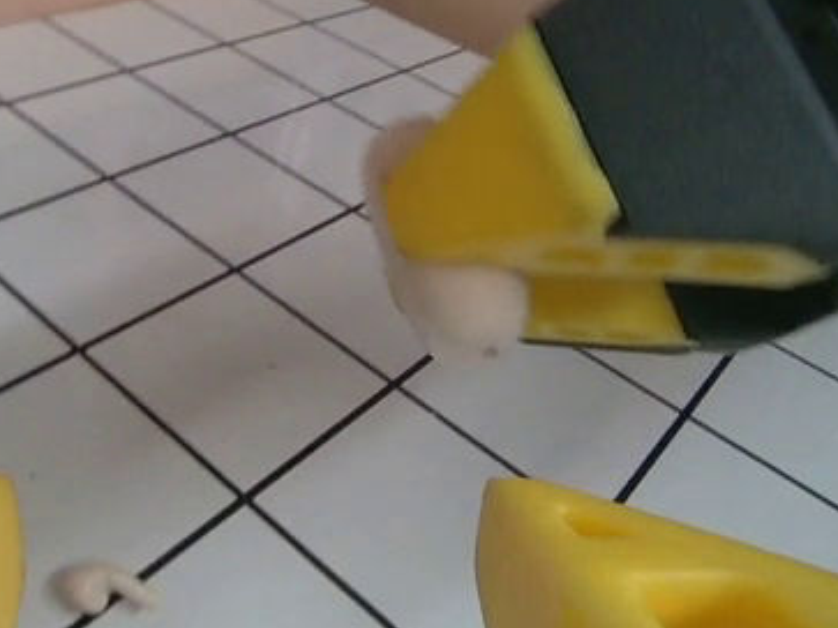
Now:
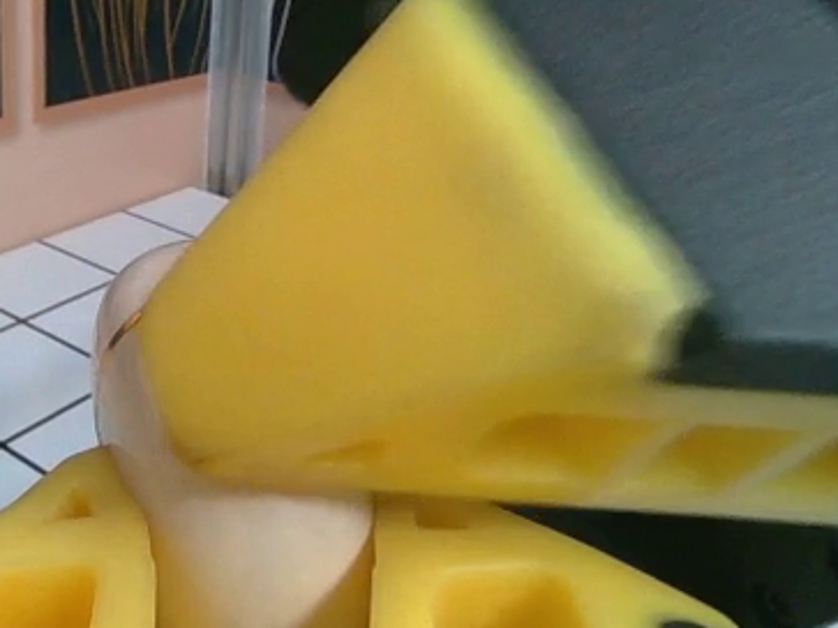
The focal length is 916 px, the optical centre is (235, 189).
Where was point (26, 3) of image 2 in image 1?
out of view
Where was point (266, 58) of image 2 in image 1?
out of view
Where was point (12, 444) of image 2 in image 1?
[120, 179]
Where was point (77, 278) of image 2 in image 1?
[182, 38]
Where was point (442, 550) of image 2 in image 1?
moved
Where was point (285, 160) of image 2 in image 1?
moved
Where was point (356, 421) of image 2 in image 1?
moved
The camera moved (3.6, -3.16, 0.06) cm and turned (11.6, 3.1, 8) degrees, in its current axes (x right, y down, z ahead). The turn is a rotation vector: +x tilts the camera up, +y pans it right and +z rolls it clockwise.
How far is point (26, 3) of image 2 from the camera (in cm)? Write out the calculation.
In image 1: out of view, so can't triangulate
Estimated depth ≈ 69.3 cm
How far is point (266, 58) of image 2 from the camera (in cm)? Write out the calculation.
In image 1: out of view, so can't triangulate
Estimated depth ≈ 89.2 cm
